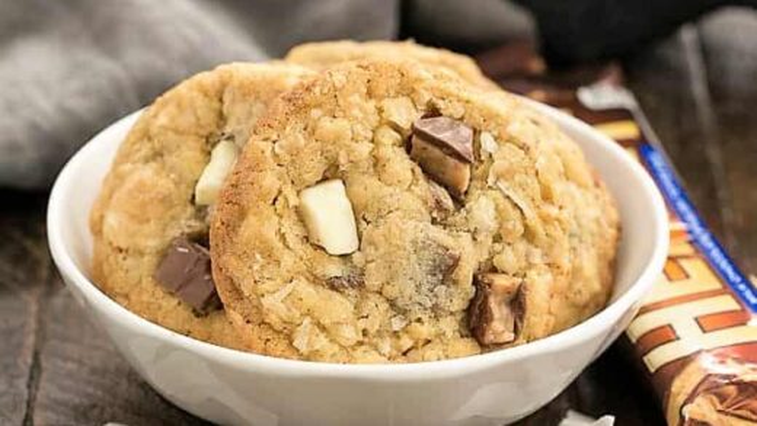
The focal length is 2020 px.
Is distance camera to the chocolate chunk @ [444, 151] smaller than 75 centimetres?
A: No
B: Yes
B
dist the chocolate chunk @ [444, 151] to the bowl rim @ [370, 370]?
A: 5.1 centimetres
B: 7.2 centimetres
A
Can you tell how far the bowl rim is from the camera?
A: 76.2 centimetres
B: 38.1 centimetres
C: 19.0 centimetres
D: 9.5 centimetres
B
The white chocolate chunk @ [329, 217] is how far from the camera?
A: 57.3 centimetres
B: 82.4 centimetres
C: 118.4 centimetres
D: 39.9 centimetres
D
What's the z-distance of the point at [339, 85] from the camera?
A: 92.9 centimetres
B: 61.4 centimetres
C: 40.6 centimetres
C
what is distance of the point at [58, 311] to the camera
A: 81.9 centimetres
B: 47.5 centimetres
B
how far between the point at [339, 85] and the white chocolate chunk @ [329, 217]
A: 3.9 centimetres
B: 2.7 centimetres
B
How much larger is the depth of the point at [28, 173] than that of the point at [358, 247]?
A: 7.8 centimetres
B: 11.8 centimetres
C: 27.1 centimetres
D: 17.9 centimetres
B
